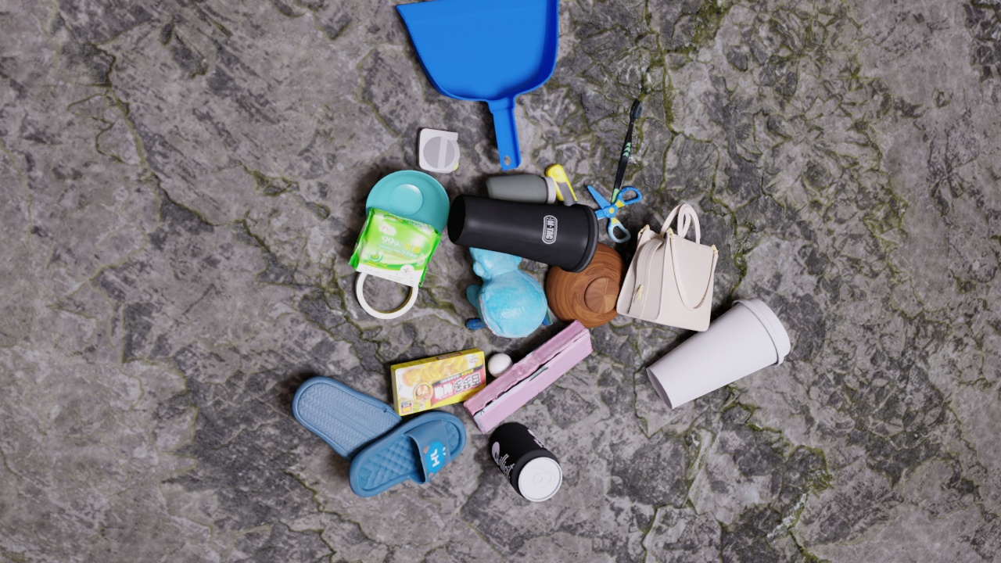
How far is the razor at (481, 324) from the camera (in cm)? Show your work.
Edges: (465, 326), (552, 317)
Real size parallel to the image plane: about 14.1 cm
Size in the image = sqrt((552 - 465)^2 + (326 - 317)^2) = 87 px
Focal length: about 720 px
Distance from the camera = focal length * real size / size in the image = 720 * 14.1 / 87 = 116.7 cm
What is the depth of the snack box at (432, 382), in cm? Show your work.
Edges: (391, 391), (486, 371)
Real size parallel to the image plane: about 15.1 cm
Size in the image = sqrt((486 - 391)^2 + (391 - 371)^2) = 97 px
Distance from the camera = focal length * real size / size in the image = 720 * 15.1 / 97 = 112.1 cm
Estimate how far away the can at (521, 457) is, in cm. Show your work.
Edges: (494, 430), (555, 494)
Real size parallel to the image plane: about 14.0 cm
Size in the image = sqrt((555 - 494)^2 + (494 - 430)^2) = 88 px
Distance from the camera = focal length * real size / size in the image = 720 * 14.0 / 88 = 114.5 cm
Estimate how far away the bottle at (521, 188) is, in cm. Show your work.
Edges: (485, 185), (556, 189)
Real size parallel to the image plane: about 11.0 cm
Size in the image = sqrt((556 - 485)^2 + (189 - 185)^2) = 71 px
Distance from the camera = focal length * real size / size in the image = 720 * 11.0 / 71 = 111.5 cm
